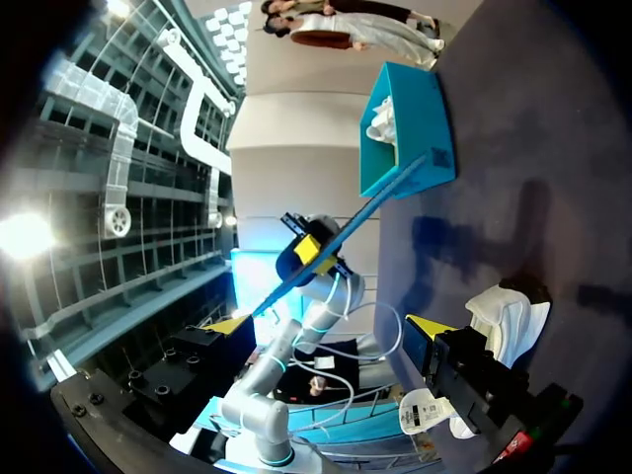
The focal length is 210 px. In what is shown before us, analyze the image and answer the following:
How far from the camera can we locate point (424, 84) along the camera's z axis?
1.146ft

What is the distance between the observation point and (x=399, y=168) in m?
0.360

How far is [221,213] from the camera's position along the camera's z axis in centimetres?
578.6

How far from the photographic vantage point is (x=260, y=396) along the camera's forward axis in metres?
0.417

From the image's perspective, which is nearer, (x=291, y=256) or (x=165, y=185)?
(x=291, y=256)

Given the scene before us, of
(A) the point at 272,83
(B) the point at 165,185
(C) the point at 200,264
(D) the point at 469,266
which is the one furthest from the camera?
(C) the point at 200,264

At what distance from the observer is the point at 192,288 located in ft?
14.434

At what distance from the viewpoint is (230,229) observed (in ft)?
19.367

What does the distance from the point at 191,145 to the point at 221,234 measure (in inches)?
119.04

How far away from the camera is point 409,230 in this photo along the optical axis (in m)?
0.631

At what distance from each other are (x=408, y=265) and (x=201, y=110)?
6.162 metres

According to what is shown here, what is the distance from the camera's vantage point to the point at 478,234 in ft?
1.016

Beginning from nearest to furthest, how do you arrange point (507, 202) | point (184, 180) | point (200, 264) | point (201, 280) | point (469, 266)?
point (507, 202) → point (469, 266) → point (184, 180) → point (201, 280) → point (200, 264)

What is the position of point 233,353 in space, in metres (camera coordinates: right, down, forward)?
(-0.044, 0.051, 0.079)

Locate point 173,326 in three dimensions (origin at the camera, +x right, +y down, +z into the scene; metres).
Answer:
(-3.760, 2.003, 3.655)

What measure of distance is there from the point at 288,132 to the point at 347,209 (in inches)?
35.43

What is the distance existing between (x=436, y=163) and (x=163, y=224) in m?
5.471

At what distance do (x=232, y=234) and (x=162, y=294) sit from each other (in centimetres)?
295.0

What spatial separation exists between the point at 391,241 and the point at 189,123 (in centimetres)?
511.4

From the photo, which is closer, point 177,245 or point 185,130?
point 185,130

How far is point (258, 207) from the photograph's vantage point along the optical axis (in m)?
1.901

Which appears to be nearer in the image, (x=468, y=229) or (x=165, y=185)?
(x=468, y=229)

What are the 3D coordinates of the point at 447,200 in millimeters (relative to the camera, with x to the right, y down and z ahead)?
(266, -95, 409)
